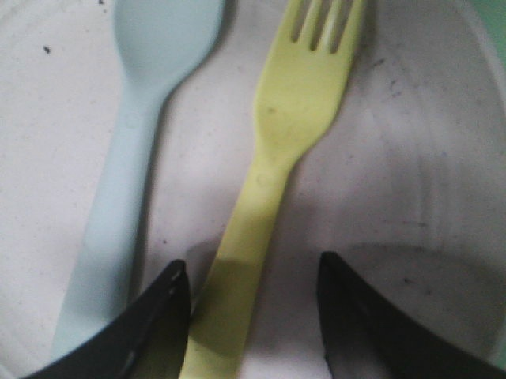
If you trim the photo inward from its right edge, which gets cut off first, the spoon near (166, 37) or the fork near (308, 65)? the fork
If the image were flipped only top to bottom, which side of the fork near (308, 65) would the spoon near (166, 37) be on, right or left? left
